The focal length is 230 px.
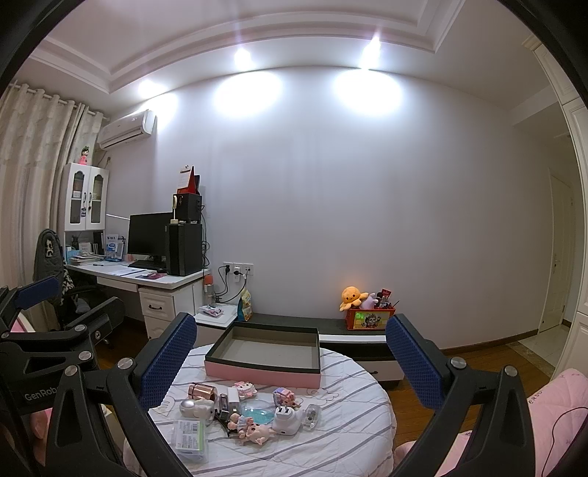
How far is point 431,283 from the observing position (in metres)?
1.489

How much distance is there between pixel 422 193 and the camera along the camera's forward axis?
145.7cm

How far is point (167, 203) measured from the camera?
1716 millimetres

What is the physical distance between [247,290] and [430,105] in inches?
87.48

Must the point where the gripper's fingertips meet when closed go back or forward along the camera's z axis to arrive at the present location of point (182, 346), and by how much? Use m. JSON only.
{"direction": "back", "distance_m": 0.030}

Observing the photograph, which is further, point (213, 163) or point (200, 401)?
point (213, 163)

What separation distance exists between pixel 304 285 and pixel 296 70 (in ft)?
5.985

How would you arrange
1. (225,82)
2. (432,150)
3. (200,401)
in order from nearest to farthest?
(200,401) → (432,150) → (225,82)

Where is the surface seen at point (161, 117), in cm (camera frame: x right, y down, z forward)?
(-126.5, -132.8, 168.6)

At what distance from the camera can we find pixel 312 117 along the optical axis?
152.3 cm

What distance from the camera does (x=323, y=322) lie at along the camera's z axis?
1539 millimetres

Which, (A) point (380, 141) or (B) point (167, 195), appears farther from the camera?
(B) point (167, 195)

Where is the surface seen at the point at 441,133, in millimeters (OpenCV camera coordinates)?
(1276, -992, 1391)

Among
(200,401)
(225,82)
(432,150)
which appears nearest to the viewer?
(200,401)

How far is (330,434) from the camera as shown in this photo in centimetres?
29.6

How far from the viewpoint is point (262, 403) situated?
38.5 cm

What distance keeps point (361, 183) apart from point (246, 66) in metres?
1.450

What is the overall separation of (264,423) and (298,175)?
1.513 m

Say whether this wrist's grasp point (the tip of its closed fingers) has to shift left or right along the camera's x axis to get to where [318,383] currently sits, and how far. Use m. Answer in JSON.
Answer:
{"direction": "right", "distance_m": 0.064}

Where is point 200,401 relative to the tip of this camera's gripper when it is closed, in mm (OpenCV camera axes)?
(-160, 231, 185)

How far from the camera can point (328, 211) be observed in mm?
1557

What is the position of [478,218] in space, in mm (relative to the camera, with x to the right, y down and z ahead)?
(1584, -273, 1391)

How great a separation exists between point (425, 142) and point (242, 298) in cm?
184.3

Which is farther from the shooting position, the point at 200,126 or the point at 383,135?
the point at 200,126

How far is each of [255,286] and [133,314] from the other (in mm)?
1471

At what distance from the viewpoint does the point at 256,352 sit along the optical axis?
1.934ft

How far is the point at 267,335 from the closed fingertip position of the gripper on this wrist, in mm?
582
